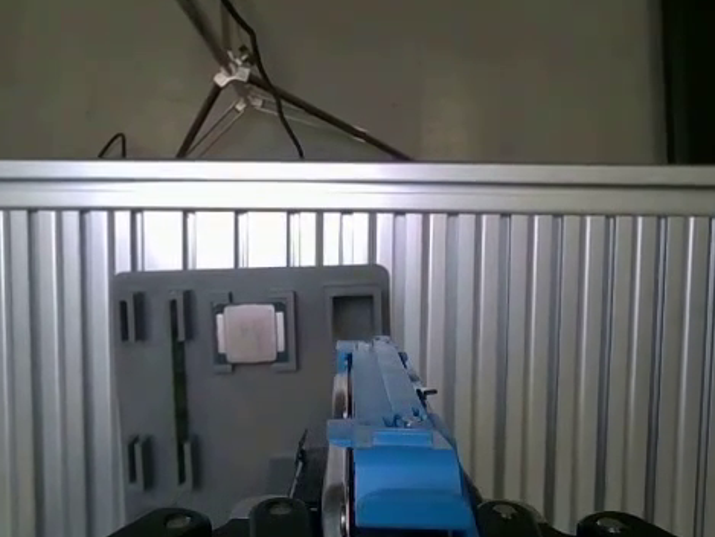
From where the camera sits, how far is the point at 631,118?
129.4 cm

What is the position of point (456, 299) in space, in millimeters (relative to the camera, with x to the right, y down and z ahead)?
(74, 24, 460)

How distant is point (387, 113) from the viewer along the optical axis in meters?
1.273

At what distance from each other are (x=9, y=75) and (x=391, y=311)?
46.96 inches

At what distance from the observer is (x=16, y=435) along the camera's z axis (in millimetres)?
443

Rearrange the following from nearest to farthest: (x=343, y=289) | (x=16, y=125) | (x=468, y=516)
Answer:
(x=468, y=516)
(x=343, y=289)
(x=16, y=125)

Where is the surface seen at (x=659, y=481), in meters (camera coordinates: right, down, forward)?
(0.233, 0.164, 0.469)

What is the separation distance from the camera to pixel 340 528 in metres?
0.114

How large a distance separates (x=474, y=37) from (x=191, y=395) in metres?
1.089

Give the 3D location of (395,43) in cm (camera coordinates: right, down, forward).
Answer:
(7.9, -46.9, 127.7)

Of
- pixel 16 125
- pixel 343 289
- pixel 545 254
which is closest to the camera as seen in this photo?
pixel 343 289

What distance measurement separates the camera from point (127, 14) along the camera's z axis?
4.153ft

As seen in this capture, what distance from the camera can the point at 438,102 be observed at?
1.279 metres

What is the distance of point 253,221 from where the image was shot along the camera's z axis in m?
0.449

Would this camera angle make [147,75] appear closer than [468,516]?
No

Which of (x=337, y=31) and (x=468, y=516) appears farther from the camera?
(x=337, y=31)

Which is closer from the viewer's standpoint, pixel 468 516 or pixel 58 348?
pixel 468 516

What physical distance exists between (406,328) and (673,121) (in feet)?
3.407

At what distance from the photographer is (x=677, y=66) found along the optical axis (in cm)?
122.9

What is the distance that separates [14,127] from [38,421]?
103.5cm

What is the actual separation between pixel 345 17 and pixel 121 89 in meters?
0.495

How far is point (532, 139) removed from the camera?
1.286 metres

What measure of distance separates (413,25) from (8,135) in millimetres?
890
